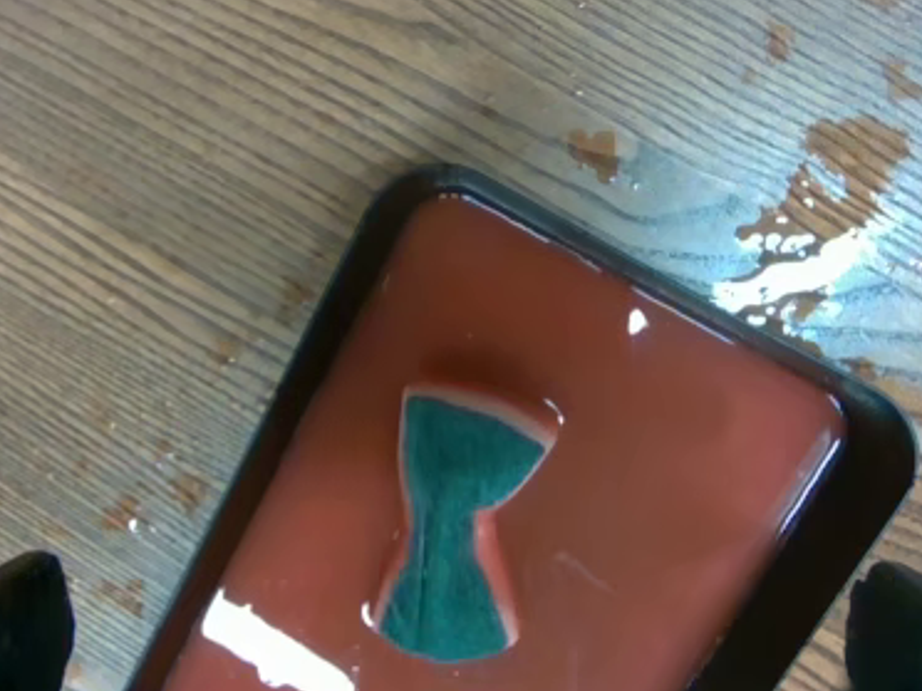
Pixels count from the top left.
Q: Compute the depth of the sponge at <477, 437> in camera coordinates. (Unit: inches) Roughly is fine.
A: 10
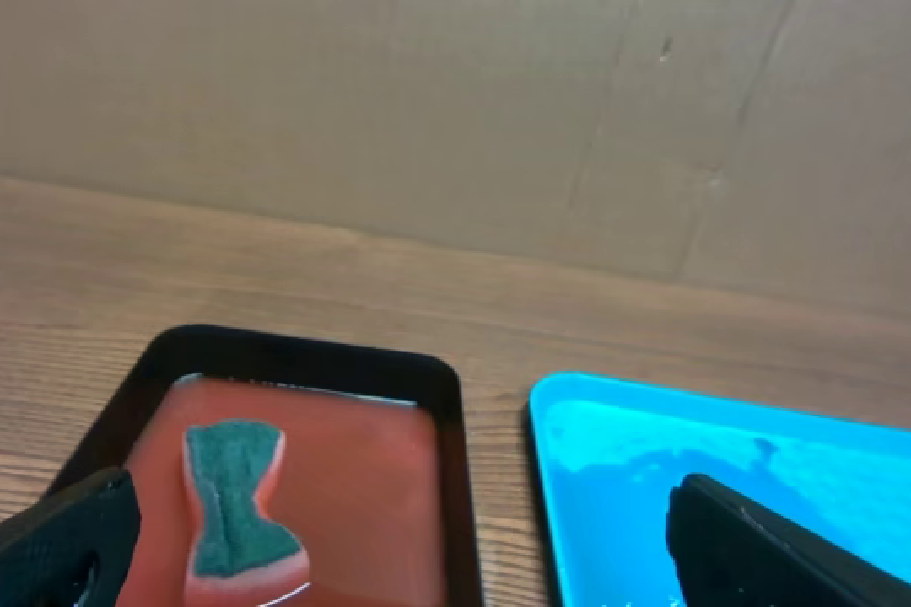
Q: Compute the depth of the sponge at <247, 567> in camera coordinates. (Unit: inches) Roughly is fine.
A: 9
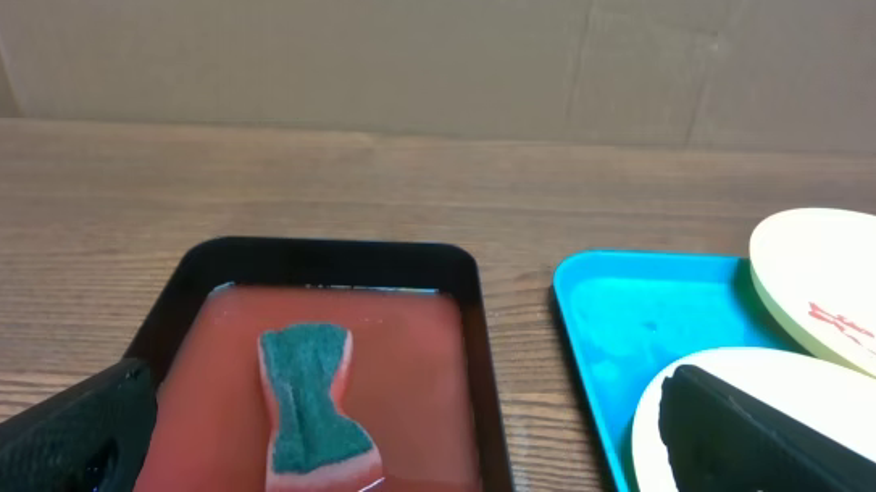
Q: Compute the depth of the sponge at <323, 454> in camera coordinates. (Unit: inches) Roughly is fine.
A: 9
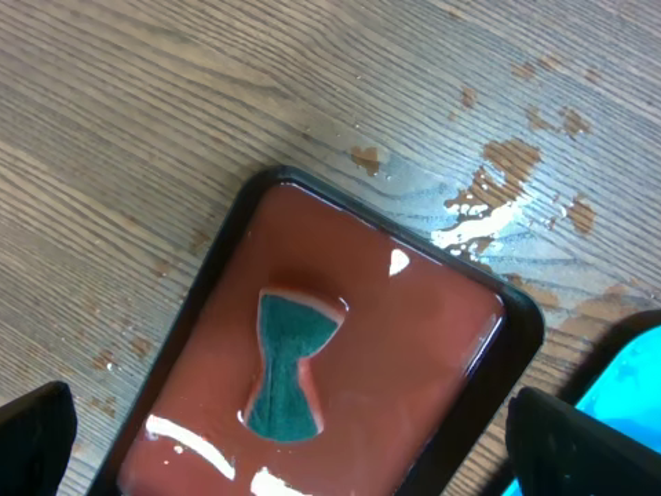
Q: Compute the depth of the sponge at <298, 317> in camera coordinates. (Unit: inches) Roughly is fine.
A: 10
